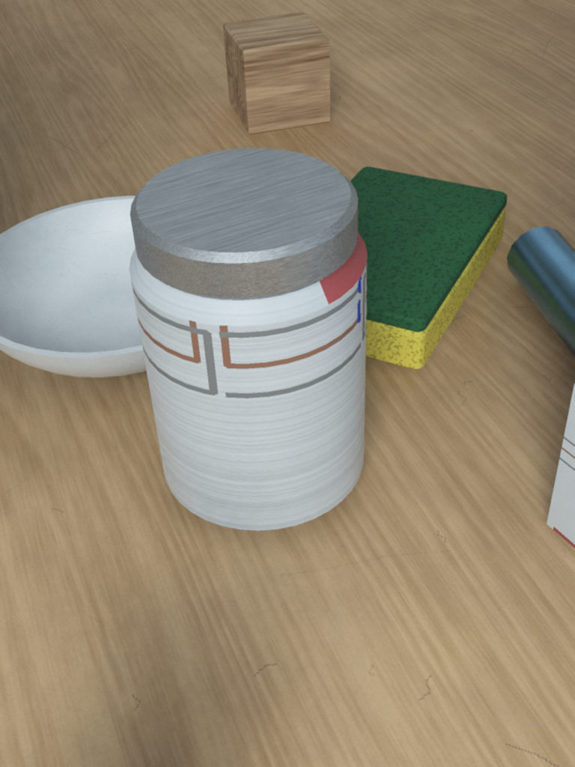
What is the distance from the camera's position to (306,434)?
11.26 inches

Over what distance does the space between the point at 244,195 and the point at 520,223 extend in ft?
0.757

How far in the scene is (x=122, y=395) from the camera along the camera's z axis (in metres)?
0.373

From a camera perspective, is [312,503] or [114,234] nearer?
[312,503]

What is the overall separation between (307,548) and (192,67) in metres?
0.427

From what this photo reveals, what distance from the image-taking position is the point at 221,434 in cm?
28.3

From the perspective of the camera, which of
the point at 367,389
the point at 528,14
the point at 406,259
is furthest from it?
the point at 528,14

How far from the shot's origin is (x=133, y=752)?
0.841ft

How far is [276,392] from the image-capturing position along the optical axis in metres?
0.272

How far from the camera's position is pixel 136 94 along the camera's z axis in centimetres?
60.4

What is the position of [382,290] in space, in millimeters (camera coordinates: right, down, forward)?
(38, -37, 377)

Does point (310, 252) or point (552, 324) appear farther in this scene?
point (552, 324)

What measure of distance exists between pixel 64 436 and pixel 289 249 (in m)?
0.147

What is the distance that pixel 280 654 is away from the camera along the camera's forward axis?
10.96 inches

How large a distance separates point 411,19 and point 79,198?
32.2cm

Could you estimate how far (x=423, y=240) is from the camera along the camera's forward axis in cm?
40.5

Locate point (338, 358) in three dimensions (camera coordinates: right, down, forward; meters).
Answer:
(0.015, -0.007, 0.277)
